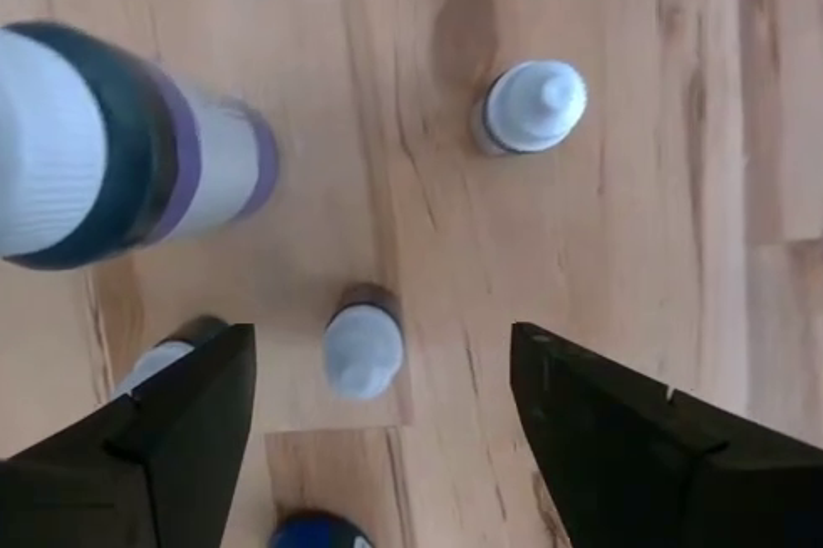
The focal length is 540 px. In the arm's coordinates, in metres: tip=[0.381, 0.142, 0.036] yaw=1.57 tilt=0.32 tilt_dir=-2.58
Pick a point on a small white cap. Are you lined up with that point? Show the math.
Small white cap: at (362, 347)
Going straight down, the gripper lands at: (393, 329)
Offset right in the picture ≈ -0.006 m
Offset up in the picture ≈ -0.003 m
Picture right, in the arm's axes = (cos(yaw), sin(yaw)) = (cos(1.57), sin(1.57)) = (0.001, 1.000)
Picture up, in the arm's axes = (-sin(yaw), cos(yaw)) = (-1.000, 0.001)
Move = offset right × picture right + offset up × picture up = -0.006 × (0.001, 1.000) + (-0.003) × (-1.000, 0.001) = (0.003, -0.006) m
Target = tip + move = (0.381, 0.142) + (0.003, -0.006) = (0.384, 0.136) m
Length of the move = √(0.003² + (-0.006)²) = 0.007 m
Lined up (within 0.02 m)? 0.007 < 0.02, so yes
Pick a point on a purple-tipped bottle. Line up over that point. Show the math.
Purple-tipped bottle: at (27, 138)
Going straight down, the gripper lands at: (393, 329)
Offset right in the picture ≈ -0.033 m
Offset up in the picture ≈ 0.035 m
Picture right, in the arm's axes = (cos(yaw), sin(yaw)) = (cos(1.57), sin(1.57)) = (0.001, 1.000)
Picture up, in the arm's axes = (-sin(yaw), cos(yaw)) = (-1.000, 0.001)
Move = offset right × picture right + offset up × picture up = -0.033 × (0.001, 1.000) + 0.035 × (-1.000, 0.001) = (-0.035, -0.033) m
Target = tip + move = (0.381, 0.142) + (-0.035, -0.033) = (0.346, 0.109) m
Length of the move = √((-0.035)² + (-0.033)²) = 0.048 m
Lined up already (within 0.02 m)? 0.048 ≥ 0.02, so no
